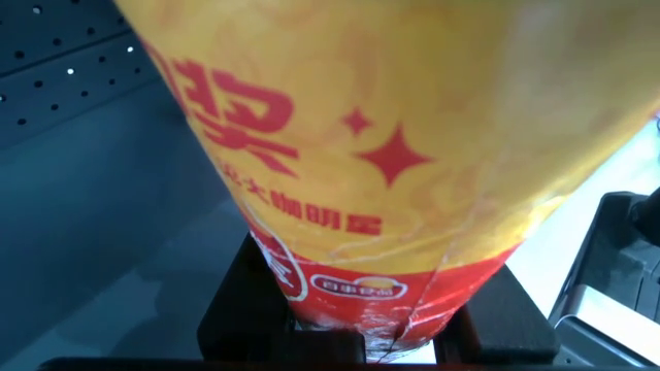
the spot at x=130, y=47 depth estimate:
30.8 centimetres
